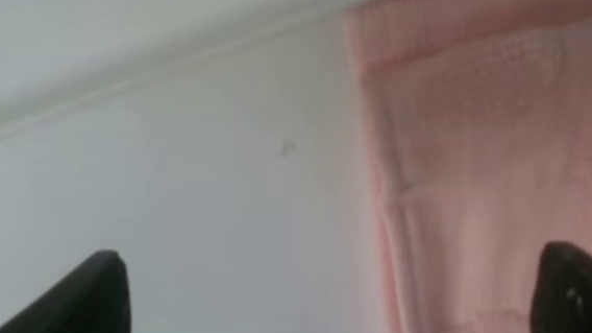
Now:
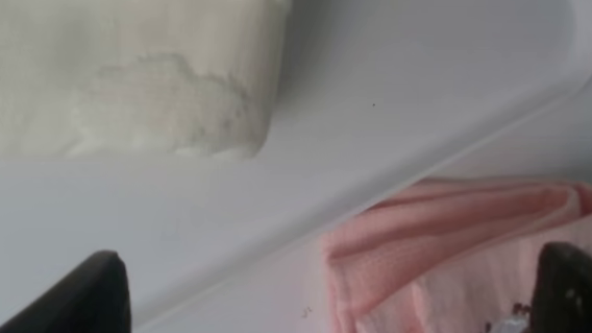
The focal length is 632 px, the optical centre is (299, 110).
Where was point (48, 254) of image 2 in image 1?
out of view
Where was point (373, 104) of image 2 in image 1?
out of view
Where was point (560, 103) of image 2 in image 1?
out of view
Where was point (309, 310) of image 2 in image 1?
[283, 154]
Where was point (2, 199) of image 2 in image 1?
out of view
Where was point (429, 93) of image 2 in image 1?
out of view
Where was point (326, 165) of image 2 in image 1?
out of view
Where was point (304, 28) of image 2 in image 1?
out of view
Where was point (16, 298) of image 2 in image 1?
out of view
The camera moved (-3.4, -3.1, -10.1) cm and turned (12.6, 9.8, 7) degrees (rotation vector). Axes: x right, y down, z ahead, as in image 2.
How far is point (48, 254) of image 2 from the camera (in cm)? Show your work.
Match in image 1: out of view, so can't triangulate
Depth ≈ 23.7 cm
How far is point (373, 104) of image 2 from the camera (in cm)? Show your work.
Match in image 1: out of view, so can't triangulate
Depth ≈ 27.0 cm
